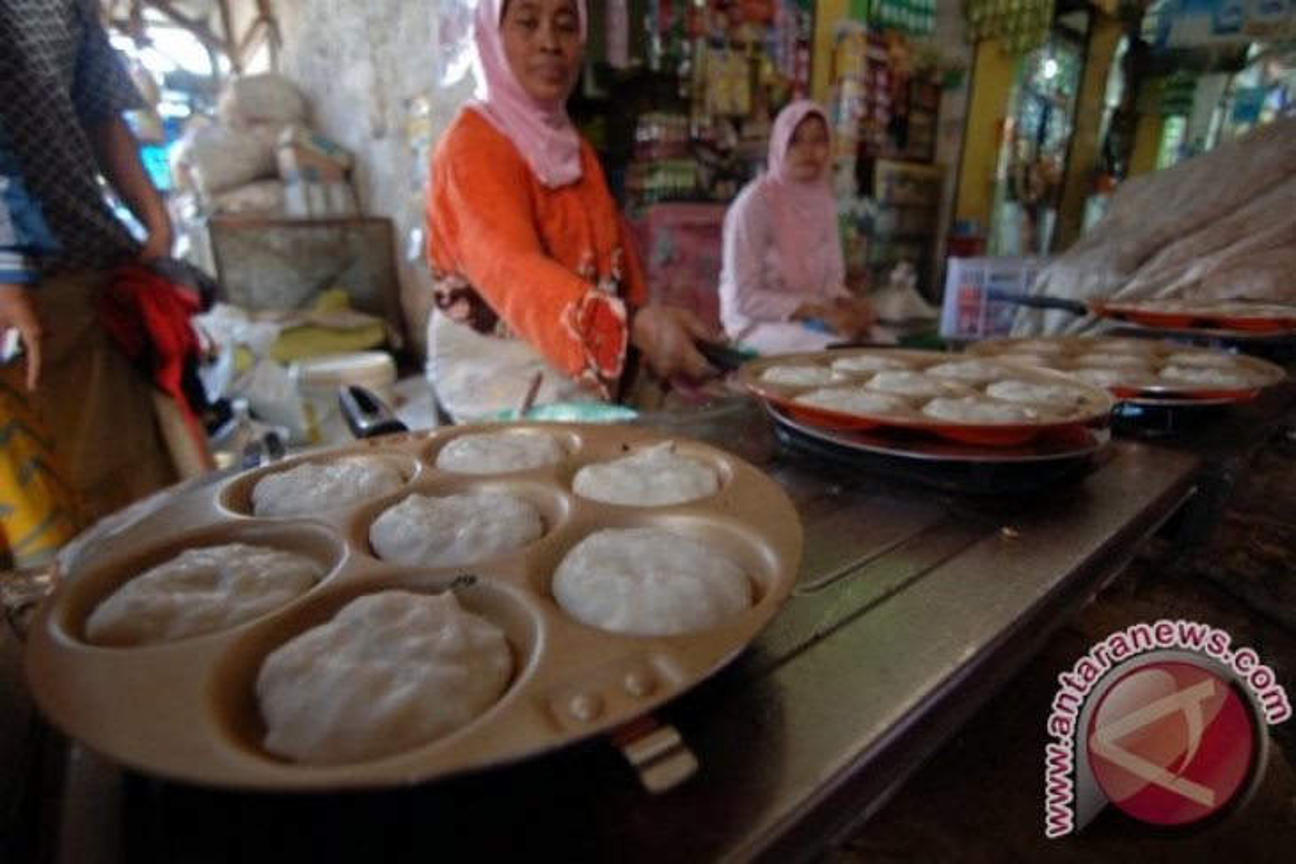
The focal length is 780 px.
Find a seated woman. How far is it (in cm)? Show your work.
Position in the image: (789, 247)
Edges: (787, 352), (794, 102)
Span in the image = √((794 - 787)² + (352 - 102)²) = 250 px
Actual span ≈ 74.9 cm
Distance = focal length · actual span / span in the image = 780 · 74.9 / 250 = 233.7 cm
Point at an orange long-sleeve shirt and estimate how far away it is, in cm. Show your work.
Position in the image: (529, 254)
Edges: (441, 141), (622, 371)
Span in the image = √((622 - 441)² + (371 - 141)²) = 293 px
Actual span ≈ 48.0 cm
Distance = focal length · actual span / span in the image = 780 · 48.0 / 293 = 127.8 cm
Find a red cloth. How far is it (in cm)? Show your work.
Position in the image: (155, 330)
Edges: (126, 265), (205, 449)
Span in the image = √((205 - 126)² + (449 - 265)²) = 200 px
Actual span ≈ 34.8 cm
Distance = focal length · actual span / span in the image = 780 · 34.8 / 200 = 135.7 cm
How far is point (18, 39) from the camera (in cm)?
113.0
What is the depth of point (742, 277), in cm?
233.3
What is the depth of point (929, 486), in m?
0.782
